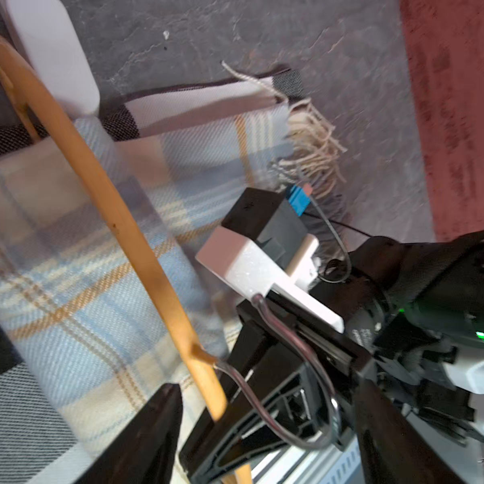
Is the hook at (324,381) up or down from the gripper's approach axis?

Down

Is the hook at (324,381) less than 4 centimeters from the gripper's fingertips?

No

